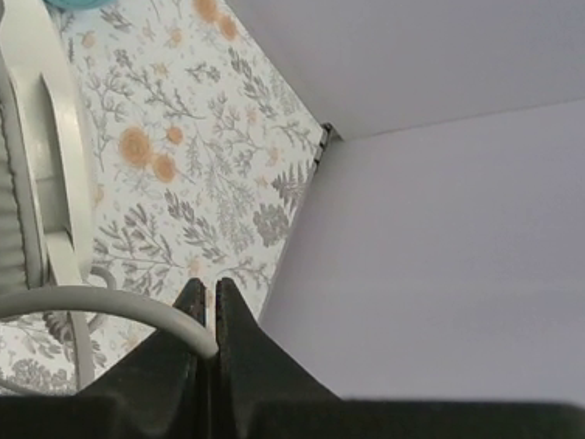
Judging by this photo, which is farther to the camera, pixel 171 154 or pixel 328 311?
pixel 328 311

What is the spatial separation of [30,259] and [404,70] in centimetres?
62.5

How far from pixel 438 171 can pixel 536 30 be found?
0.619 feet

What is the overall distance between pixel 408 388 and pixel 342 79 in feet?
1.30

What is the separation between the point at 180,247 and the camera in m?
0.61

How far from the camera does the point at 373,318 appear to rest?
68.2 cm

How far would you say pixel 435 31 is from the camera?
0.70 metres

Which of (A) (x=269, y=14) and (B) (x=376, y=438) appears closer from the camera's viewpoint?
(B) (x=376, y=438)

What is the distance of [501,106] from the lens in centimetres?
76.4

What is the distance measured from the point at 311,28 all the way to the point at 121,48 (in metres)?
0.26

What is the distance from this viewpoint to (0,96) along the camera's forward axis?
0.20 metres

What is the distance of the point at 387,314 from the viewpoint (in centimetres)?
67.6

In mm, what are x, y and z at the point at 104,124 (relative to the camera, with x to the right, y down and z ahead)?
(-172, -87, 543)

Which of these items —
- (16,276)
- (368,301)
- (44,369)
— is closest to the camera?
(16,276)

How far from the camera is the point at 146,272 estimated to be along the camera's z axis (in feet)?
1.88

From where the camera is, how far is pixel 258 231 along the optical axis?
71.6 centimetres

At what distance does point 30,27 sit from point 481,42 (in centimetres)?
59.1

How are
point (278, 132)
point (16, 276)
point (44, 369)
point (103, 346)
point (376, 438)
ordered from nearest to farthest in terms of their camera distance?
point (376, 438) < point (16, 276) < point (44, 369) < point (103, 346) < point (278, 132)

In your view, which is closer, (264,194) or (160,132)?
(160,132)

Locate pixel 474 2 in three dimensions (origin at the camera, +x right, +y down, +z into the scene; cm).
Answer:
(18.8, -22.7, 65.8)

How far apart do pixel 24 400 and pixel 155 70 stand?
60.3 cm

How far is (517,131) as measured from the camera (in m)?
0.75

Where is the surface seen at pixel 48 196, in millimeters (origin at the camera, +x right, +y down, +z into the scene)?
(-89, -9, 215)
